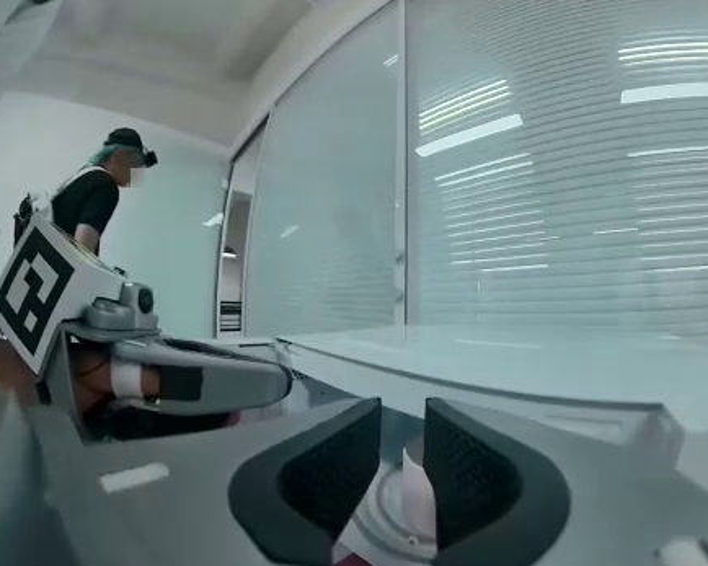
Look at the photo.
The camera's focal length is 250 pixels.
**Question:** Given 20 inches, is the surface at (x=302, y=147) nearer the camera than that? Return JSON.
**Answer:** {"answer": false}

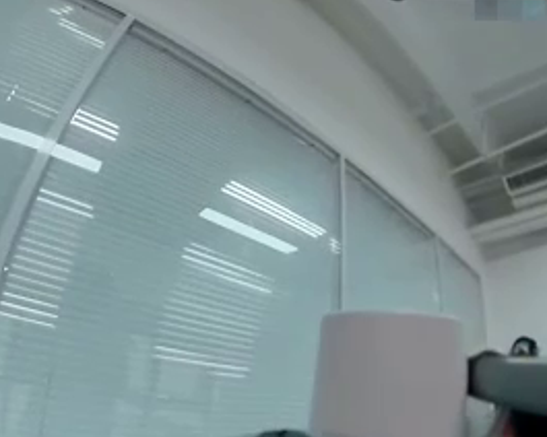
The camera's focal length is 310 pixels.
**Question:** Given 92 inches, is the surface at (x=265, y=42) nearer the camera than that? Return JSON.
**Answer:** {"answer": true}

